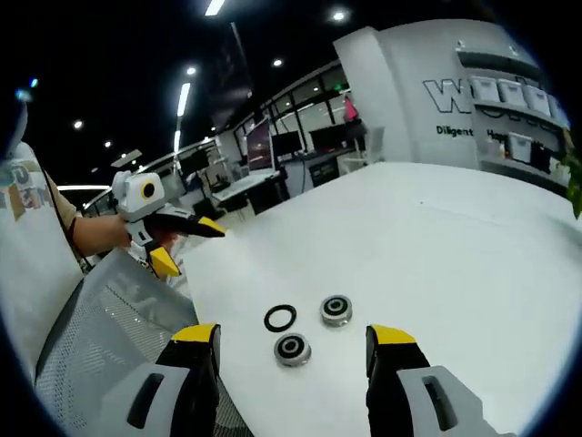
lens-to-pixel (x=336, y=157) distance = 211 cm.
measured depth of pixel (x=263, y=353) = 21 cm.
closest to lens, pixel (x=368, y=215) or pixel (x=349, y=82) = Pixel (x=368, y=215).
